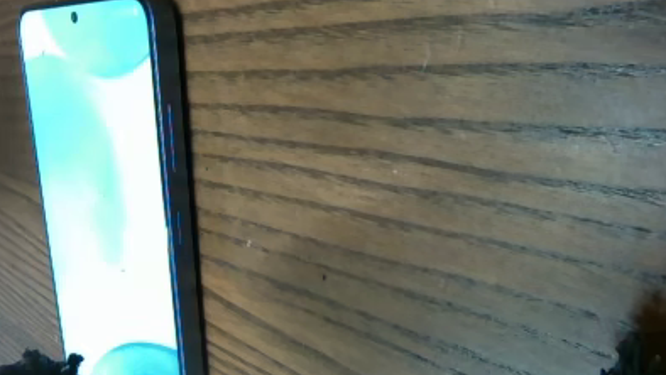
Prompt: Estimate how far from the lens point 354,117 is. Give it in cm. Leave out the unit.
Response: 12.2

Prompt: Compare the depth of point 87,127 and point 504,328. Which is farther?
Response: point 87,127

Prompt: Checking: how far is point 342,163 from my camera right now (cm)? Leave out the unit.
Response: 12.6

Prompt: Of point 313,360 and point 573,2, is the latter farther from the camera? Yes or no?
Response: No.

